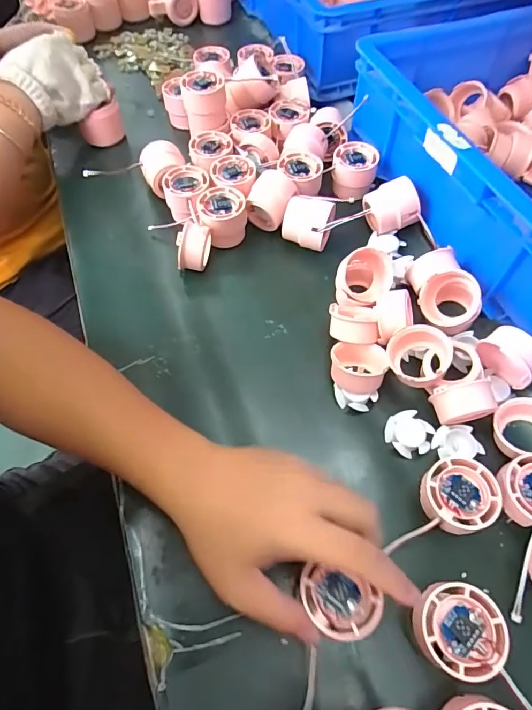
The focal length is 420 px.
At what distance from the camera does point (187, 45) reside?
0.725 metres

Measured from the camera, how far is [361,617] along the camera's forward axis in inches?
10.88

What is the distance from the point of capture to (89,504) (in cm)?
44.1

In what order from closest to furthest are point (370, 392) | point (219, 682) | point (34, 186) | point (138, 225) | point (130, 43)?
point (219, 682), point (370, 392), point (138, 225), point (34, 186), point (130, 43)

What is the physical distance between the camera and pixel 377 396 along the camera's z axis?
39.3 cm

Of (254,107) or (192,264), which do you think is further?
(254,107)

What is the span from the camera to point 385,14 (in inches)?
21.90

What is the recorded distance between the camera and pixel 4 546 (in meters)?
0.331

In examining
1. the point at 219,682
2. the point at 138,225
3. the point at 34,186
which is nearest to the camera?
the point at 219,682

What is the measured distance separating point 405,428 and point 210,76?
18.46 inches

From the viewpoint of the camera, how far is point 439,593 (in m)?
0.287

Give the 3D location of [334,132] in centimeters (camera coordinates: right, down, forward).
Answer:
(8.6, -28.2, 53.5)

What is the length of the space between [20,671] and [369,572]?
245 mm

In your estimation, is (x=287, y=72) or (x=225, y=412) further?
(x=287, y=72)

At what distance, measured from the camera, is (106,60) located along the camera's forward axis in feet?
2.379

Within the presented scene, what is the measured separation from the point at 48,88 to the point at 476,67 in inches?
21.40

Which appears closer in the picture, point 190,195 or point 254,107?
point 190,195

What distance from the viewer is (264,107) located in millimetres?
569

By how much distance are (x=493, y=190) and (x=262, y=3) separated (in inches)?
24.41

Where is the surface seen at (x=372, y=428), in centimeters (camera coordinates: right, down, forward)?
(9.8, 6.8, 38.9)

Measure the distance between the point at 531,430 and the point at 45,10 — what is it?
1012 millimetres

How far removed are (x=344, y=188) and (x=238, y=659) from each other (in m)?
0.492

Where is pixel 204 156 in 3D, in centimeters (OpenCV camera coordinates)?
(-7.5, -24.5, 51.9)
